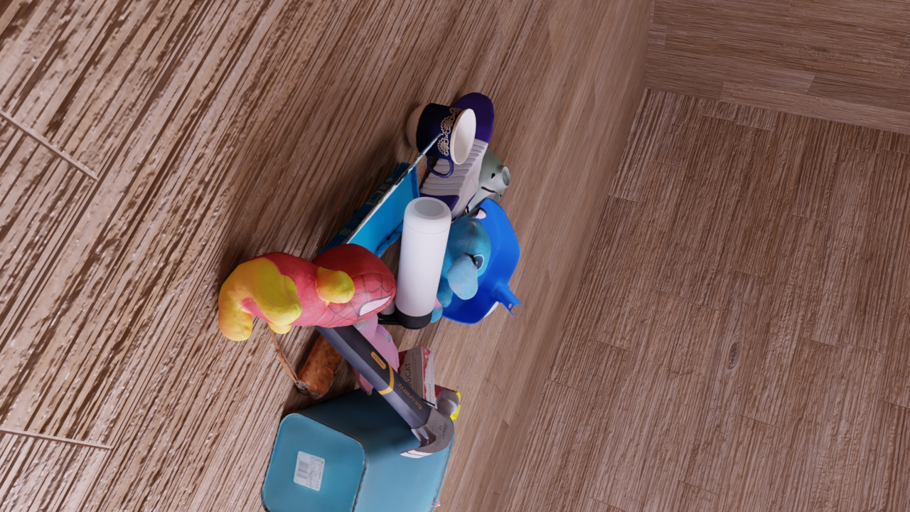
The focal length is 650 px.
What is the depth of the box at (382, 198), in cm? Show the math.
Edges: (426, 149), (339, 245)
Actual size ≈ 18.6 cm
Apparent size = sqrt((426 - 339)^2 + (245 - 149)^2) = 130 px
Distance from the camera = focal length * actual size / apparent size = 650 * 18.6 / 130 = 93.0 cm
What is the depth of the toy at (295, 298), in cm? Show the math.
Edges: (218, 302), (394, 277)
Actual size ≈ 20.5 cm
Apparent size = sqrt((394 - 218)^2 + (302 - 277)^2) = 178 px
Distance from the camera = focal length * actual size / apparent size = 650 * 20.5 / 178 = 74.9 cm
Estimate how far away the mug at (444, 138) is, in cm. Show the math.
Edges: (441, 105), (441, 176)
Actual size ≈ 11.3 cm
Apparent size = 176 - 105 = 71 px
Distance from the camera = focal length * actual size / apparent size = 650 * 11.3 / 71 = 103.5 cm
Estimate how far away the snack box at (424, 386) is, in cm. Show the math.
Edges: (418, 346), (432, 507)
Actual size ≈ 27.9 cm
Apparent size = sqrt((432 - 418)^2 + (507 - 346)^2) = 162 px
Distance from the camera = focal length * actual size / apparent size = 650 * 27.9 / 162 = 111.9 cm
